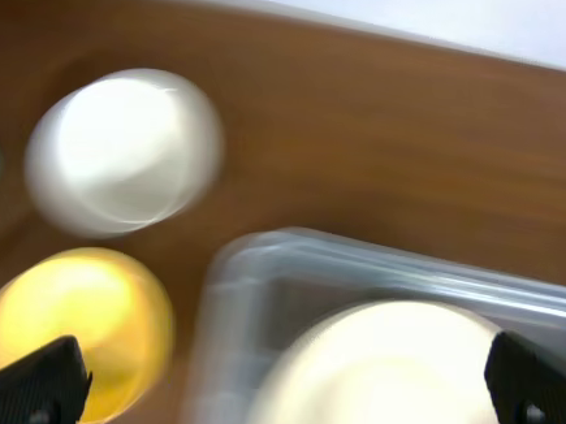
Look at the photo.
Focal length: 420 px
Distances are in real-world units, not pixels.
**Say how far the spot at pixel (419, 151) is from the spot at pixel (154, 366).**
I'd say 285 millimeters.

**Work out how far the spot at pixel (154, 366) is from the camera's viewpoint.**
332 millimeters from the camera.

**How far does the spot at pixel (480, 100) lie from the point of view of this shot?**
About 381 millimeters.

**How far from the camera would you say the spot at pixel (419, 151) is?**
Depth: 371 millimeters.

**Is the spot at pixel (340, 141) nearer the camera than the spot at pixel (324, 406), or is it the reverse?**
The spot at pixel (324, 406), it seems.

